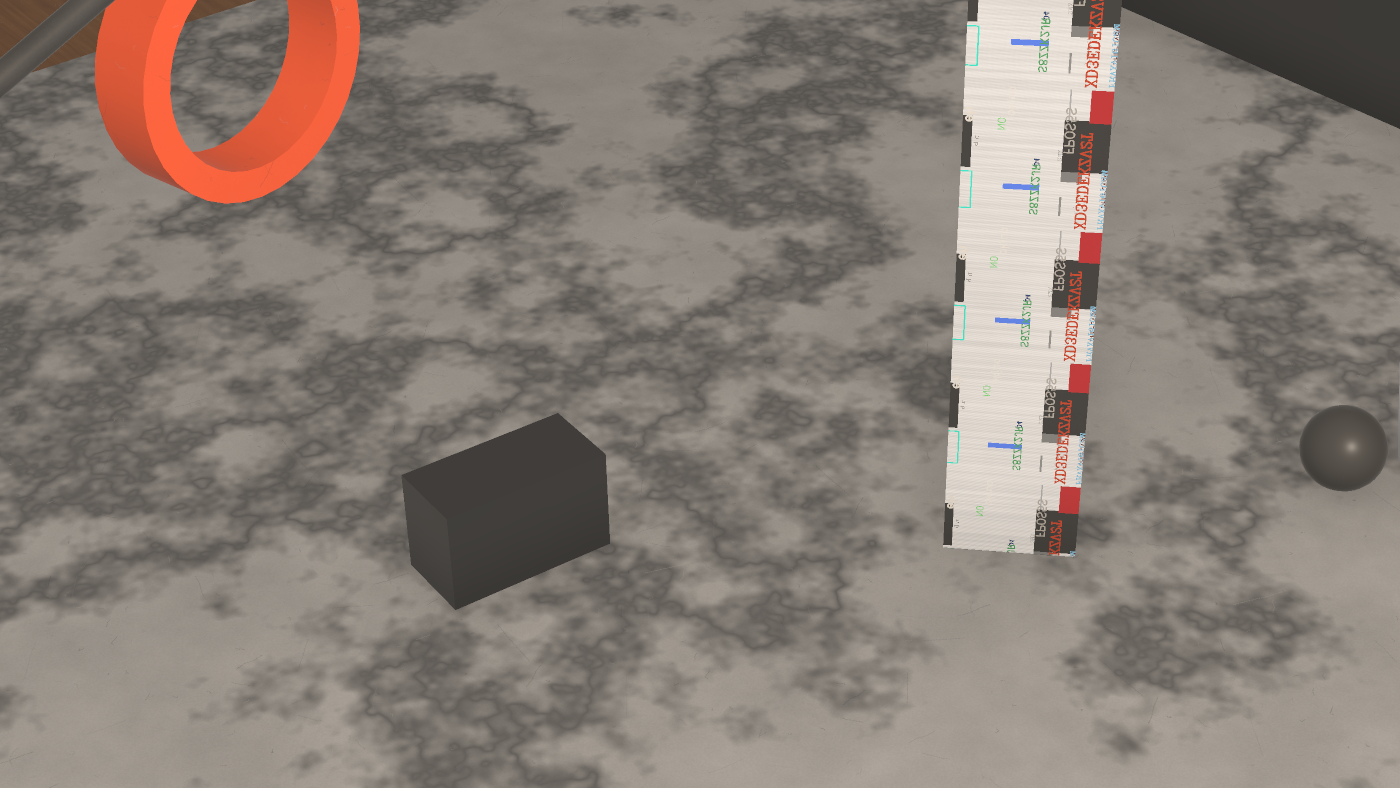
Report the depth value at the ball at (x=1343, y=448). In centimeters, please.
109.9 cm
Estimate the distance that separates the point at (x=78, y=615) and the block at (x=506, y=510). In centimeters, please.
19.5 cm
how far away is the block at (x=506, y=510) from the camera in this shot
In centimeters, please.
105.5 cm
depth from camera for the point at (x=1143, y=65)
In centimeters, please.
148.9 cm
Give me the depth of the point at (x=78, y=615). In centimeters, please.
106.7 cm
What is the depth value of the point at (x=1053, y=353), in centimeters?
102.8 cm
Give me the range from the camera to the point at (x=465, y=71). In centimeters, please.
150.0 cm
